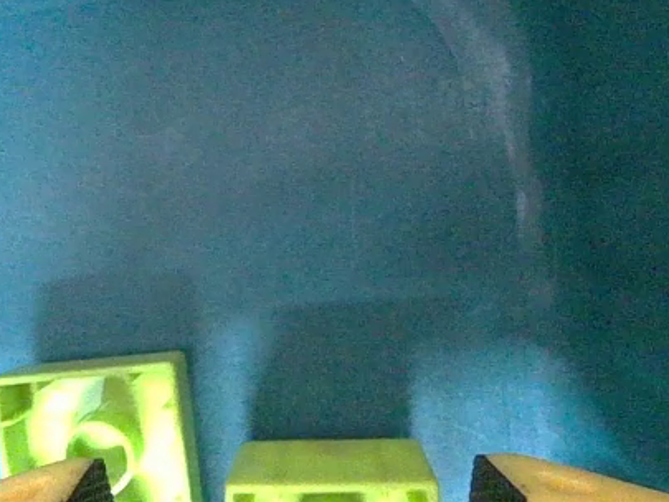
Question: Find the distance between the light green lego at (119, 410) and the camera. I need it in mm. No need to be exact. Leave out the unit.
Answer: 112

Question: Could you tell me how far to the left or right the light green lego at (119, 410) is from the fingers, in mm? No need to be exact. Leave out the unit. Positive means right.
Answer: -30

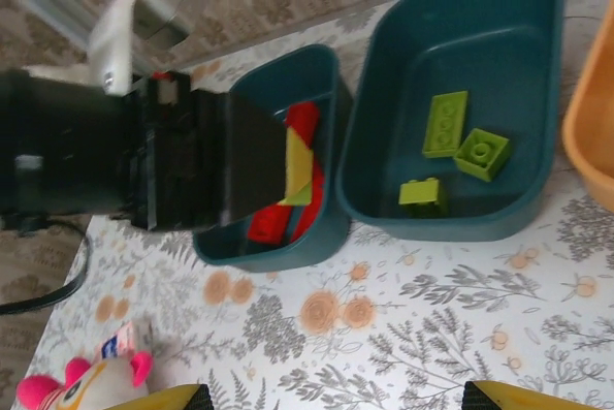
Question: Find the distance between the light green lego at (444, 124) and the camera. I need it in mm. No need to be exact. Leave out the unit.
Answer: 373

Question: Could you tell me how far to the left or right the orange tub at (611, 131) is from the fingers, in mm? No need to be exact. Leave out the unit. Positive means right.
Answer: 212

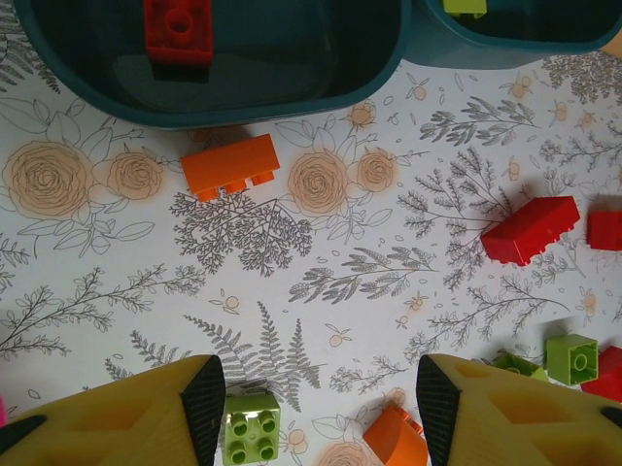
Question: Find the distance between the small red lego at (521, 237) and the camera. I need it in mm. No need to be exact. Leave out the unit.
Answer: 257

Question: Could you tell me how far to the left or right the green brick at (570, 353) is from the fingers, in mm? No need to be exact. Leave out the unit. Count right as positive.
Answer: 201

